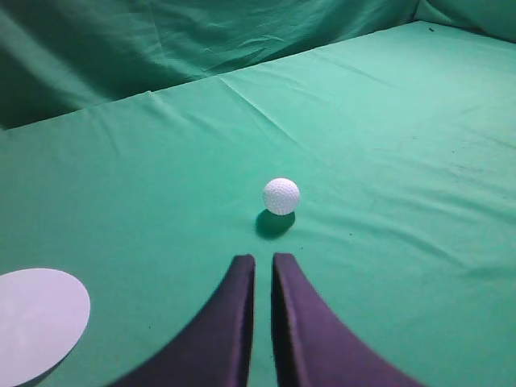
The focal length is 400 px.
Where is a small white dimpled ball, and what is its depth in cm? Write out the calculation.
Position in the image: (282, 191)
Edge pixels: (281, 178), (281, 214)
Apparent size = 214 - 178 = 36 px
Physical size: about 3.8 cm
Distance = focal length * physical size / apparent size = 400 * 3.8 / 36 = 42.2 cm
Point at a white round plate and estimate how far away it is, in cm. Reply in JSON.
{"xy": [43, 301], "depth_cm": 35.3}
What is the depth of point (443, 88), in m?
0.649
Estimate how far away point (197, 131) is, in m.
0.589
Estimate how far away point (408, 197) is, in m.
0.440
